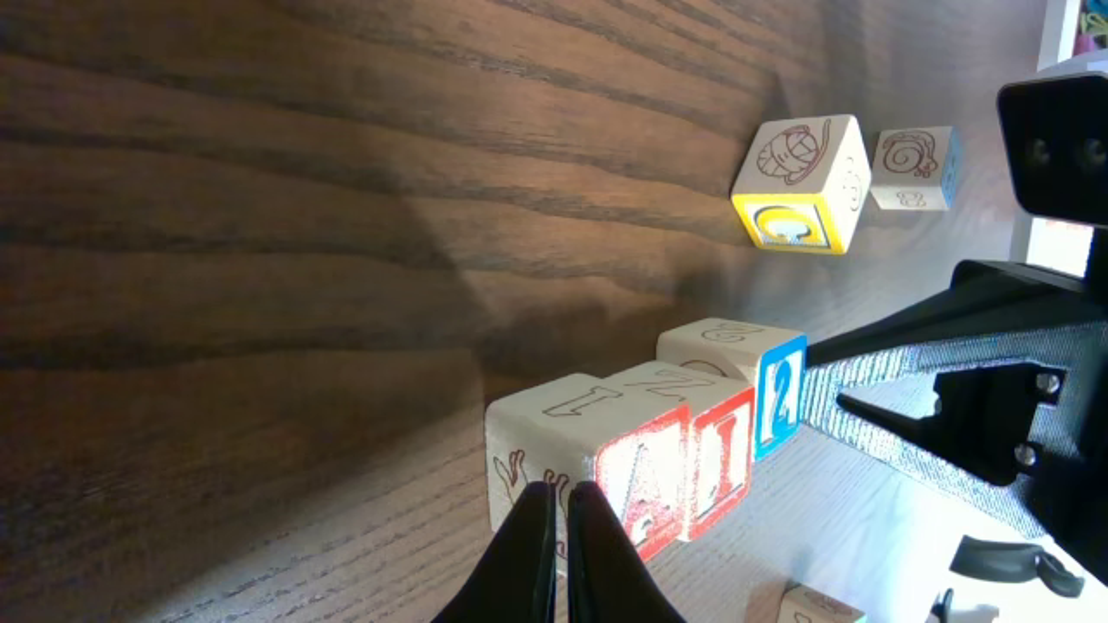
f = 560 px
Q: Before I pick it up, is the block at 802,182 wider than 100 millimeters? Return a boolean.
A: False
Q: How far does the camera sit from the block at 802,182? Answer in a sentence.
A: Relative to the camera, the block at 802,182 sits at a depth of 160 millimeters.
